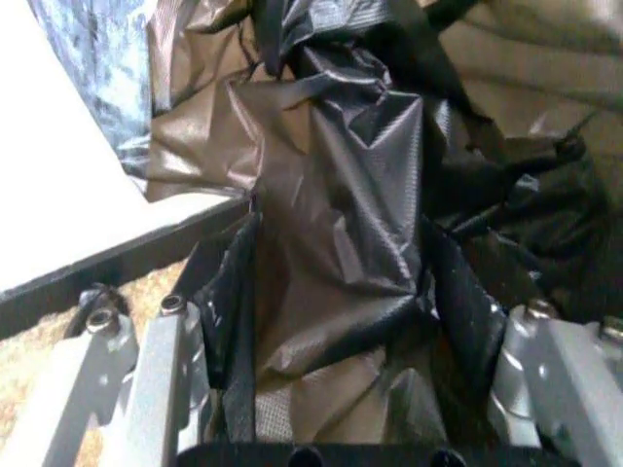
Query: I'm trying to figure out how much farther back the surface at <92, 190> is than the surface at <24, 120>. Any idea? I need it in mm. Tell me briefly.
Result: About 58 mm further away.
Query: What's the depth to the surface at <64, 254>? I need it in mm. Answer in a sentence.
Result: The depth is 345 mm.
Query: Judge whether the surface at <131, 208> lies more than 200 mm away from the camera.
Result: yes
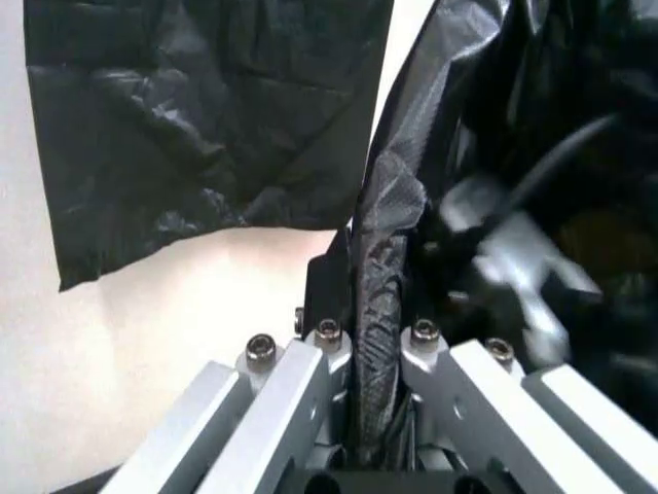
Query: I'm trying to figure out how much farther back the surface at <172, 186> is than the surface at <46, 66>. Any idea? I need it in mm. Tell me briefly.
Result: About 109 mm further away.
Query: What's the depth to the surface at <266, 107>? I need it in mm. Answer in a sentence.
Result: The depth is 343 mm.
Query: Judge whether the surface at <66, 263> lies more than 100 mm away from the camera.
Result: yes
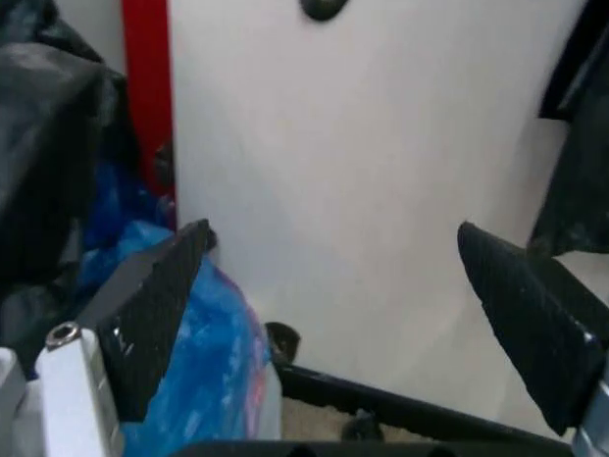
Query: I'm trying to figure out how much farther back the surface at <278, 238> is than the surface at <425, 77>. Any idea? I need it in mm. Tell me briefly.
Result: About 99 mm further away.
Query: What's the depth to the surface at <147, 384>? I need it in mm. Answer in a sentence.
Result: The depth is 87 mm.
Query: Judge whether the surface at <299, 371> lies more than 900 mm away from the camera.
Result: no
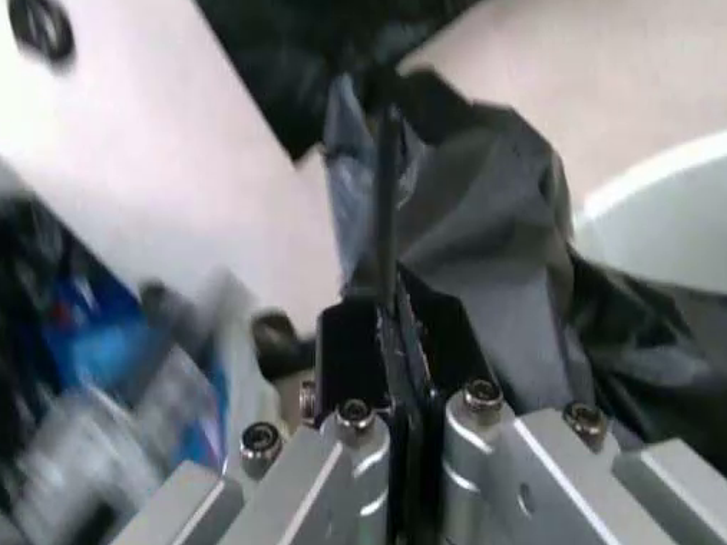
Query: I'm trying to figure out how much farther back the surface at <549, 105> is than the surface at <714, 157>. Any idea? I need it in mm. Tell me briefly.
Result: About 165 mm further away.
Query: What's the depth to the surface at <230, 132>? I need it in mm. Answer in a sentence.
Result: The depth is 478 mm.
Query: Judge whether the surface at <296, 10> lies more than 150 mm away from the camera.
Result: yes
